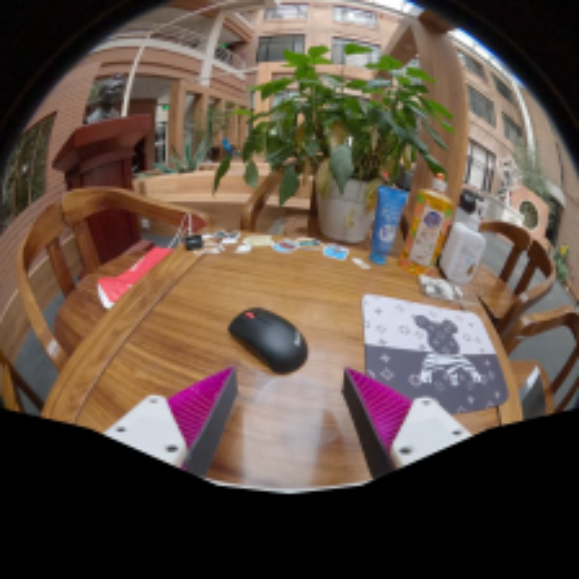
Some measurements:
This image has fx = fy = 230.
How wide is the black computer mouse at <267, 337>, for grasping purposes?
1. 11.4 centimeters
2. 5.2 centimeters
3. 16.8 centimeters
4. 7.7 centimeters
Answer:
2.
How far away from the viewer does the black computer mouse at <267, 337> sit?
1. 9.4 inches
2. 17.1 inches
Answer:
1.
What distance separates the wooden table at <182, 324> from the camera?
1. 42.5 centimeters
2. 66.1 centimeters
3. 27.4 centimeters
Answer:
3.
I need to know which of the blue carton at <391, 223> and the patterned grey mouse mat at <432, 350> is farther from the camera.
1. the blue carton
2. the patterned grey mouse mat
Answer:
1.
